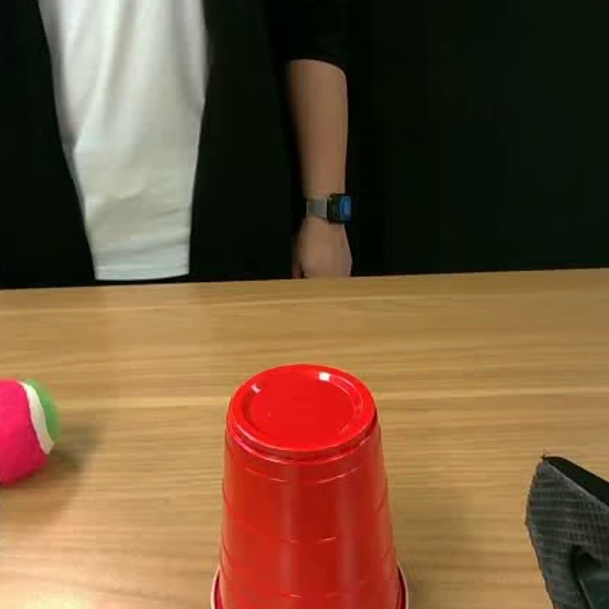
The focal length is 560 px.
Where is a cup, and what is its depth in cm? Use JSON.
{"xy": [307, 553], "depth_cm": 22.1}
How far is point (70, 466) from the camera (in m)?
0.38
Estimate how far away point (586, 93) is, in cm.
71.2
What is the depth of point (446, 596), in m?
0.27
